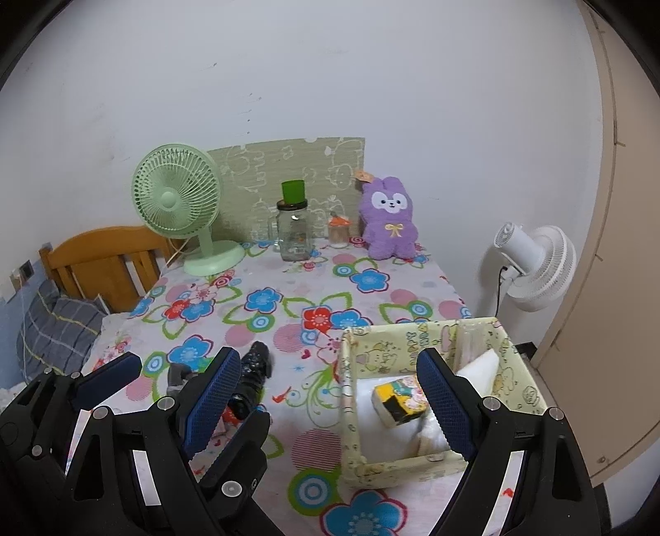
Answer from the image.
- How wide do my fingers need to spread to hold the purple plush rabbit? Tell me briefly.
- About 0.119 meters across.
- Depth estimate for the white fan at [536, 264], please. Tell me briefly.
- Somewhere near 0.555 meters.
